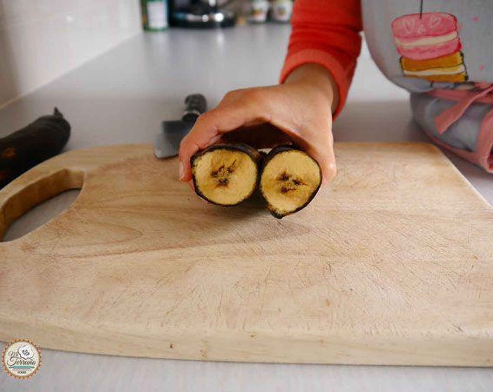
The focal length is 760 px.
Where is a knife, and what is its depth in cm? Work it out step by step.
Location: (179, 126)
Endpoints: (157, 156), (202, 95)
Apparent size = √((202 - 157)² + (156 - 95)²) = 76 px
Physical size ≈ 8.0 cm
Depth = focal length · physical size / apparent size = 760 · 8.0 / 76 = 80.0 cm
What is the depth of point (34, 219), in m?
0.67
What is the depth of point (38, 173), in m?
0.69
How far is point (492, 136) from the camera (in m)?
0.71
